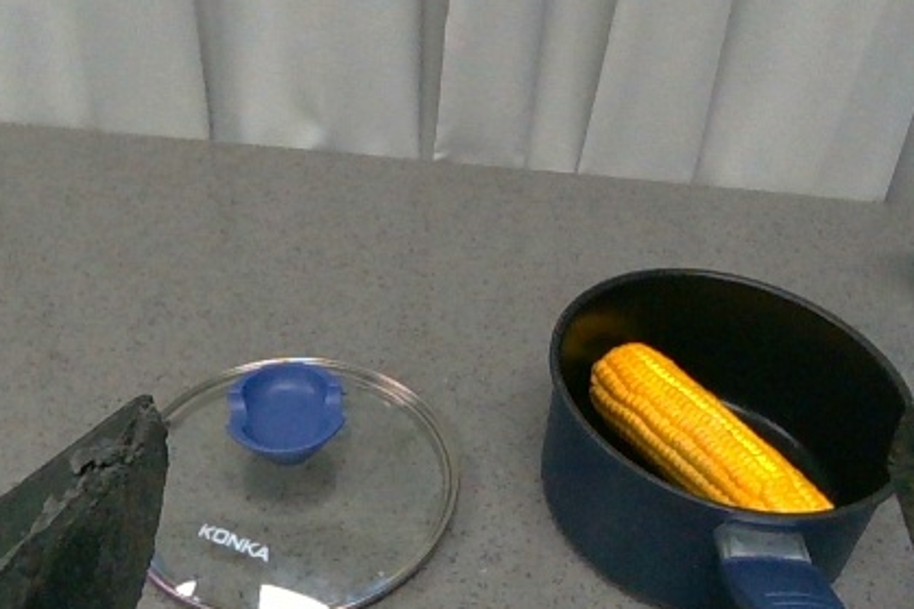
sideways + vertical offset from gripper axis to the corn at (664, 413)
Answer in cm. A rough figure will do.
right 10 centimetres / down 20 centimetres
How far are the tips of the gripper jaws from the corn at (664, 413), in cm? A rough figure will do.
approximately 34 centimetres
